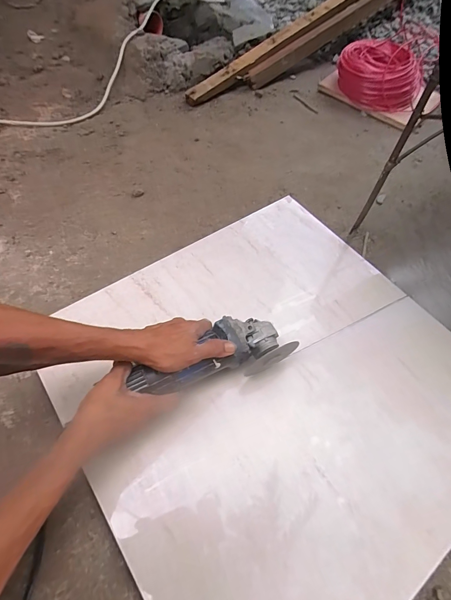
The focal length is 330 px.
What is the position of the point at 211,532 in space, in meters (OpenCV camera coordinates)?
(-0.017, 0.293, 0.416)

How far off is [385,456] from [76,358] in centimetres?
43.0

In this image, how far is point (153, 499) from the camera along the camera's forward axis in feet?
1.403

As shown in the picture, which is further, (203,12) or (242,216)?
(203,12)

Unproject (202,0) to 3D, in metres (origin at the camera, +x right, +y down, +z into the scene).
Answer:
(-0.088, -1.150, 1.265)

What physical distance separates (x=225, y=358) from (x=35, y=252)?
45.0 centimetres

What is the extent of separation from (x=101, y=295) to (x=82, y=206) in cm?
25.7

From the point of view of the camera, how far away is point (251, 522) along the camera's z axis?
1.377ft

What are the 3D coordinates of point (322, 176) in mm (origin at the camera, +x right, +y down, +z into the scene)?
(244, -311, 828)

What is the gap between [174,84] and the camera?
1004mm

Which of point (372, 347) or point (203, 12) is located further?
point (203, 12)

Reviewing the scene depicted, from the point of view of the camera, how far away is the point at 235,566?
0.398 meters

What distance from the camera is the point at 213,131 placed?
0.914 meters

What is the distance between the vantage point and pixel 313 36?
1.093 meters

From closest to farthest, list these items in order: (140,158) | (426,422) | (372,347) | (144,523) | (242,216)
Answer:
1. (144,523)
2. (426,422)
3. (372,347)
4. (242,216)
5. (140,158)

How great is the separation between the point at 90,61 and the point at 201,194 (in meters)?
0.665

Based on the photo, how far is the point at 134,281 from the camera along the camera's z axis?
60.5 cm

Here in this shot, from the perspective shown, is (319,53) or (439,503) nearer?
(439,503)

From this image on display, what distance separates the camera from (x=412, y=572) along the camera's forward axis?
0.390 metres

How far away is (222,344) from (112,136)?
28.13 inches

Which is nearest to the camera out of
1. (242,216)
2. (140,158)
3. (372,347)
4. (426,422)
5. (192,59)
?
(426,422)

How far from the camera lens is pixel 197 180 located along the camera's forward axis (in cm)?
78.6

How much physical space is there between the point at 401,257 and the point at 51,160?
843 mm
